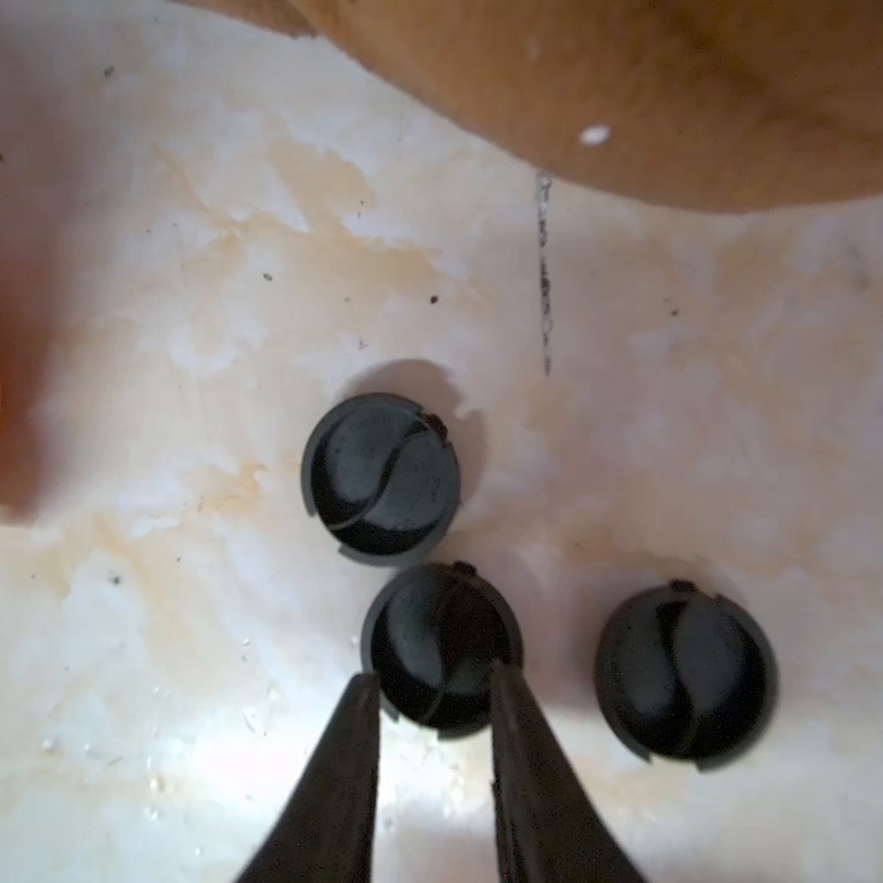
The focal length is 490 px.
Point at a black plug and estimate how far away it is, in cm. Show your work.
Pixel: (440, 650)
Edges: (400, 716), (478, 577)
Size in the image = √((478 − 400)² + (716 − 577)²) = 159 px
True size ≈ 3.5 cm
Depth = focal length × true size / size in the image = 490 × 3.5 / 159 = 10.8 cm
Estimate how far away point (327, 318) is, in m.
0.122
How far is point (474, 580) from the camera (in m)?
0.112
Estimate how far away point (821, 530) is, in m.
0.109
